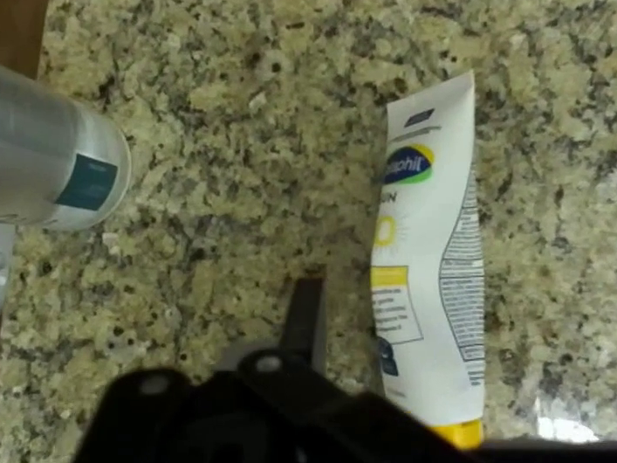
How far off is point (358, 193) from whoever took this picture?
28.6 cm.
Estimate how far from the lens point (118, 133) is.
30.4 cm.
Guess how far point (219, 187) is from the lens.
30.1 cm.
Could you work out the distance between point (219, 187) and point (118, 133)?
5.2 cm.
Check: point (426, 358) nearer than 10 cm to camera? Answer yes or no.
No.
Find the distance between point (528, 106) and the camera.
27.1 cm.
